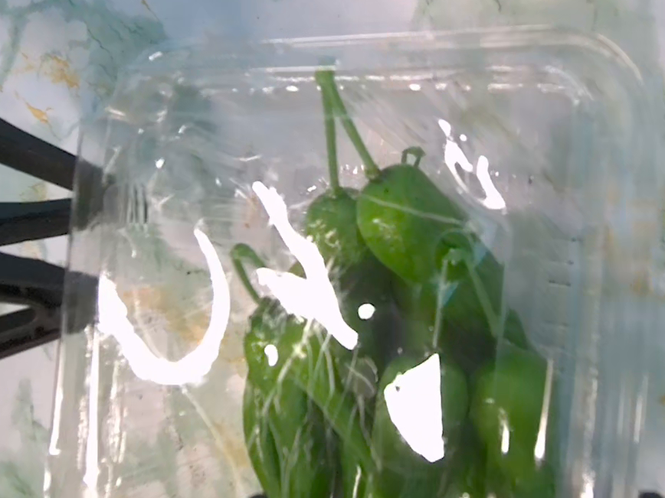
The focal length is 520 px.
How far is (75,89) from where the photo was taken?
0.836 ft

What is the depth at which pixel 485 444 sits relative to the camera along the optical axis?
0.359ft

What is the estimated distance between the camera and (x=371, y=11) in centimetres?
17.5

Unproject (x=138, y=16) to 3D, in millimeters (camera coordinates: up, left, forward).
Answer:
(93, 79, 236)

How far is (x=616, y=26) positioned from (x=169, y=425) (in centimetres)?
20.3

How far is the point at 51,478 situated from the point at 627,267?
0.248m

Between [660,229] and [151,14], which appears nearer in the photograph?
[660,229]

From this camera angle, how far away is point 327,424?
0.125 metres

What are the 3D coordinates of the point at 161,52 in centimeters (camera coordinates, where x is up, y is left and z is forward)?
(7.6, 6.7, 22.8)

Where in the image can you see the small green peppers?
(392, 338)

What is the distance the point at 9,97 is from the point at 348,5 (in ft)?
0.605

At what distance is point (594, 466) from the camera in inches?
5.18

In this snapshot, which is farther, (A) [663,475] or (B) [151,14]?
(B) [151,14]

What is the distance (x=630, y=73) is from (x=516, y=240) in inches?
2.15

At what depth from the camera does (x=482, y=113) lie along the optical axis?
0.500ft

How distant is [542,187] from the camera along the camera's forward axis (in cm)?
14.2

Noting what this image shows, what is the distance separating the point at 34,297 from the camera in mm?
153
